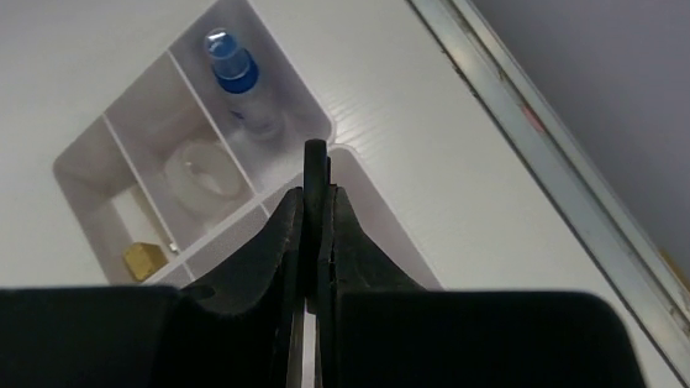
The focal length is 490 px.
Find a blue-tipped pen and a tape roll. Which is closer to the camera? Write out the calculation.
Blue-tipped pen: pixel (232, 71), depth ≈ 25.1 cm
Tape roll: pixel (198, 172), depth ≈ 31.5 cm
Comparison: 25.1 < 31.5
Closer to the camera: blue-tipped pen
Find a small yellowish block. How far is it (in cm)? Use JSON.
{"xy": [148, 261], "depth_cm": 30.6}
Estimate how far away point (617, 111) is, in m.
0.34
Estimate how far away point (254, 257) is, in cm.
9.2
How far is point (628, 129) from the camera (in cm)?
34.1
